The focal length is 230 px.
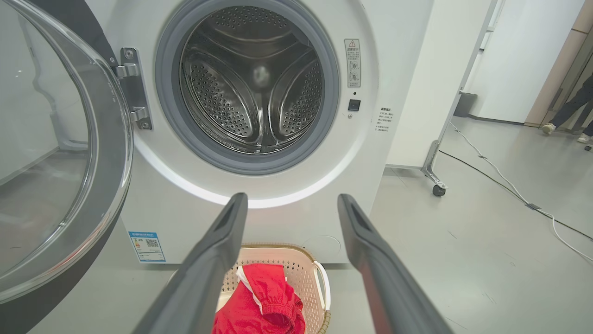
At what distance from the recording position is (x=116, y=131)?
10.95 inches

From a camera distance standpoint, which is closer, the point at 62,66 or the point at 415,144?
the point at 62,66

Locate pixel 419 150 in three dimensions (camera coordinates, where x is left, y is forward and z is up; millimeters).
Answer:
(-620, 1158, 148)

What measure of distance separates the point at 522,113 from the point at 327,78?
3.613 m

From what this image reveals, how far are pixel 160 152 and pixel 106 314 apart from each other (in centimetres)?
37.1

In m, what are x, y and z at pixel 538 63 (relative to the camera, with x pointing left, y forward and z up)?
(-2.699, 2.391, 1.303)

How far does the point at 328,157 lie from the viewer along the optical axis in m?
0.463

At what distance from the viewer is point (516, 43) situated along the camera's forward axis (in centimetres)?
228.8

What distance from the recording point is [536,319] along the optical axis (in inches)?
23.51

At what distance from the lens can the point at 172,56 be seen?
0.371 meters

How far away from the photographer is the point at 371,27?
1.148 feet

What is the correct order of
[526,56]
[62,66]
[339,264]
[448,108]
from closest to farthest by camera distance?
1. [62,66]
2. [339,264]
3. [448,108]
4. [526,56]

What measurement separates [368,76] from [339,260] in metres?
0.485

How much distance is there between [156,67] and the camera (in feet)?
1.229

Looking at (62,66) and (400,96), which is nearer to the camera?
(62,66)

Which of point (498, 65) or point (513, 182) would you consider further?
point (498, 65)

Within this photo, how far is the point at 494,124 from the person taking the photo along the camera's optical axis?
260.9 cm

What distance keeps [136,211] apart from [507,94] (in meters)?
3.649

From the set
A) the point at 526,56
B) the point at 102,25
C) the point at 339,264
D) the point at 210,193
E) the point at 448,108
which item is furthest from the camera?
the point at 526,56

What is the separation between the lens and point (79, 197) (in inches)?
11.31

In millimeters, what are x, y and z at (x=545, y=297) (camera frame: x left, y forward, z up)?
(-770, 661, -364)

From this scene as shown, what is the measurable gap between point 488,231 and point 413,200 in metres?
0.306

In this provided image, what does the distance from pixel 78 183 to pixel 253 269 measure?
0.334 m
